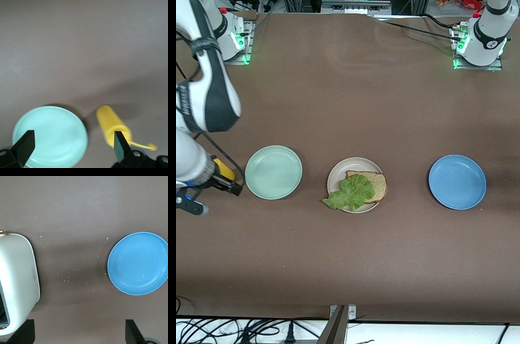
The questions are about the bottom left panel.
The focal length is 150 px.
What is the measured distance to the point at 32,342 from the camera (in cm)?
14.2

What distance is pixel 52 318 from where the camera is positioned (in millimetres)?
534

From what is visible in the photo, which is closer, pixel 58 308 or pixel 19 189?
pixel 19 189

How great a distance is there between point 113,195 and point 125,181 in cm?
4.9

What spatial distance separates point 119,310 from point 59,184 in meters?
0.437

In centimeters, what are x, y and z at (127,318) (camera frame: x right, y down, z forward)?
(15.4, 20.5, 52.8)

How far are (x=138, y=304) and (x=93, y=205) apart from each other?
0.355 m

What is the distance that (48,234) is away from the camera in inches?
18.20

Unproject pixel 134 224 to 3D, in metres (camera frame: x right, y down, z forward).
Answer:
(0.148, -0.105, 0.450)

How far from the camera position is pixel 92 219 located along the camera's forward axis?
0.449 m

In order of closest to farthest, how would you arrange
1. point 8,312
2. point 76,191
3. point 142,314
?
point 8,312, point 76,191, point 142,314

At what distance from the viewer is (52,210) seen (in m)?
0.445

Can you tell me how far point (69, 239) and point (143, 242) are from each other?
221mm

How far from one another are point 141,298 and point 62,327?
0.295 m

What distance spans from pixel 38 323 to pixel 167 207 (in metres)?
0.560

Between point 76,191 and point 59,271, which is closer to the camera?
point 76,191

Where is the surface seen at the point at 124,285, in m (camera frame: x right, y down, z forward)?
(0.131, 0.081, 0.486)

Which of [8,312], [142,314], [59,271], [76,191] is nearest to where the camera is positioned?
[8,312]

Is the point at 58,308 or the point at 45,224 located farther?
the point at 58,308

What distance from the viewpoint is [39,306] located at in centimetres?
52.3

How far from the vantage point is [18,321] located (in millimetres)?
358

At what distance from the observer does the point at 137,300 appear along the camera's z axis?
1.677ft

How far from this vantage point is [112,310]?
0.522 metres
